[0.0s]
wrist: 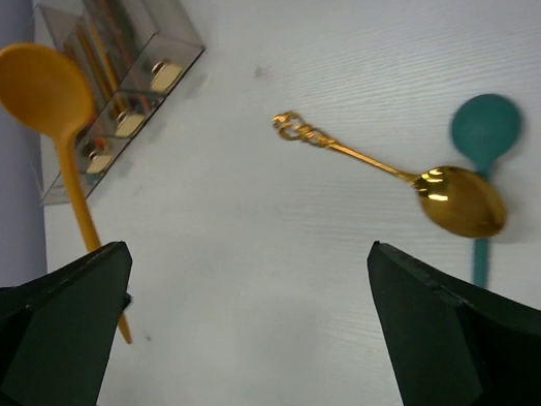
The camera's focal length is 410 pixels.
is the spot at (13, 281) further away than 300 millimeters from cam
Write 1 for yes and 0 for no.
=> 1
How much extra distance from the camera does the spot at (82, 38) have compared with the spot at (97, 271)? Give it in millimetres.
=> ~439 millimeters.
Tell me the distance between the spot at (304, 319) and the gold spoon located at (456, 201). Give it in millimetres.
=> ~172 millimeters.
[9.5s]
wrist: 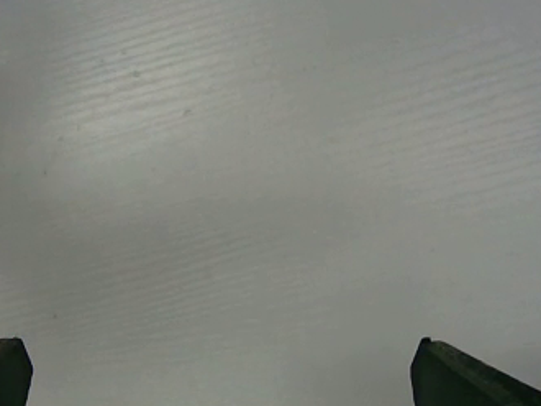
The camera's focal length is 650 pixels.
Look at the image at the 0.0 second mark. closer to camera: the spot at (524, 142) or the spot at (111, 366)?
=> The spot at (524, 142).
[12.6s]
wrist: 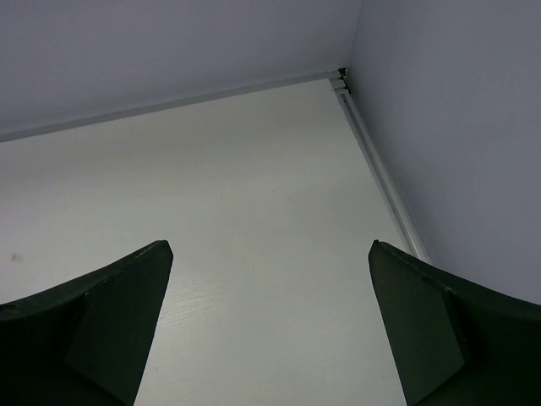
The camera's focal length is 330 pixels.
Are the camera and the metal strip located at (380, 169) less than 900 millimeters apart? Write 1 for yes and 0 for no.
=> 1
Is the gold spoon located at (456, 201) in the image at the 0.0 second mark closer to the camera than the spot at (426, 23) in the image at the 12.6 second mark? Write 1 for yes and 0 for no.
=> 1
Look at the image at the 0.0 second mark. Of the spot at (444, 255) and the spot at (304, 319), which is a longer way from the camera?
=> The spot at (304, 319).
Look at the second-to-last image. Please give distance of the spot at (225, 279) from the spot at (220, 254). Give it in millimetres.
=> ~12 millimeters.
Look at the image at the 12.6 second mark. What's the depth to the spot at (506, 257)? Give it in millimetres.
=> ~395 millimeters.
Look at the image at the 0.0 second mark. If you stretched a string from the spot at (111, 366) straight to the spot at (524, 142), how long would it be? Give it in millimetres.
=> ~565 millimeters.
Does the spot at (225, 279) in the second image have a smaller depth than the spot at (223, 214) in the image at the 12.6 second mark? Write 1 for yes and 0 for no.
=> 1
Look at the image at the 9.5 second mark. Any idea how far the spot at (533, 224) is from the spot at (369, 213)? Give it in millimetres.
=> ~66 millimeters.
